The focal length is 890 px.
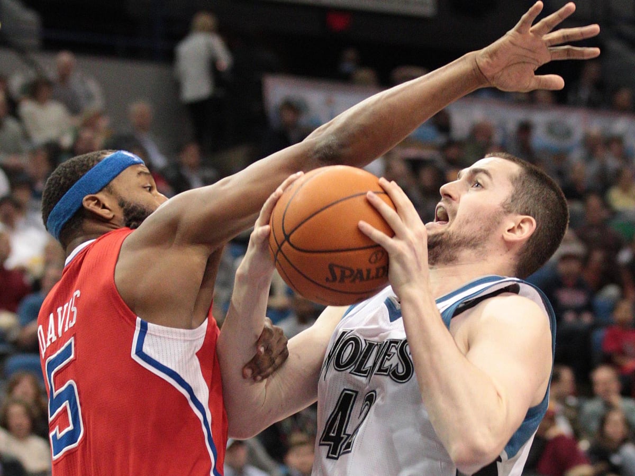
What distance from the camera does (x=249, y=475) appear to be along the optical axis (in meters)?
7.43

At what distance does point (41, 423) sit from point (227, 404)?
14.0 ft

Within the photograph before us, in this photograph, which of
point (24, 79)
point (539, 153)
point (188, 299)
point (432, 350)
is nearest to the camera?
point (432, 350)

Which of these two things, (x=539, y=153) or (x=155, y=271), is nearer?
(x=155, y=271)

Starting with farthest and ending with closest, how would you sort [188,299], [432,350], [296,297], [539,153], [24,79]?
[539,153] > [24,79] > [296,297] > [188,299] > [432,350]

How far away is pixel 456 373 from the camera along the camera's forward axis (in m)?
2.53

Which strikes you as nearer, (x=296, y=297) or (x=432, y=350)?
(x=432, y=350)

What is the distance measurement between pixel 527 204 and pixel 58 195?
1.76 meters

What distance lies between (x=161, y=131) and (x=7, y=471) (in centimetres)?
751

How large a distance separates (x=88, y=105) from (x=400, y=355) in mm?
9767

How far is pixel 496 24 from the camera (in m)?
17.8

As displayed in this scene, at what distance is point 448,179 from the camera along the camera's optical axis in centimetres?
1249

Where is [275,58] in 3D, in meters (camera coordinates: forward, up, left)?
(15.27, 3.09, 0.72)

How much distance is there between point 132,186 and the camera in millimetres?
3426

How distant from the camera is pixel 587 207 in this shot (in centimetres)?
1327

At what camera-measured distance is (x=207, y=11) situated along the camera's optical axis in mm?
15227

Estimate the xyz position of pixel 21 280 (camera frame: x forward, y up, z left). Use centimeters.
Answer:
(841, -40, 281)

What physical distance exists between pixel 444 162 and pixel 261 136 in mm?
2844

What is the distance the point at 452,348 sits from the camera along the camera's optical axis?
2.57m

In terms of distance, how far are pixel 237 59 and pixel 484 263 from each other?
33.0 ft

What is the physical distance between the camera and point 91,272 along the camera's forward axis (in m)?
3.13

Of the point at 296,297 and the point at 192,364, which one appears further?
the point at 296,297

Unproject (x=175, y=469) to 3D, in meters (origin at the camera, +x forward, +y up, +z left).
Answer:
(2.98, -0.78, 0.48)
